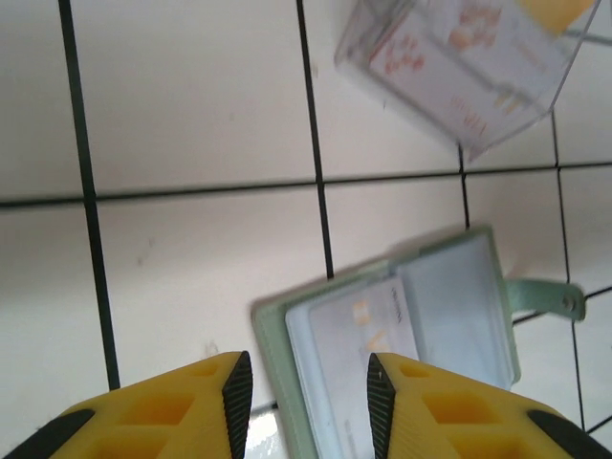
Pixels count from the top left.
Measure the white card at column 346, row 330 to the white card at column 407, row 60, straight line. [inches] 5.3
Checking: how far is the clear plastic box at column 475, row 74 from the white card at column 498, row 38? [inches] 0.7
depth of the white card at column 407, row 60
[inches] 7.3
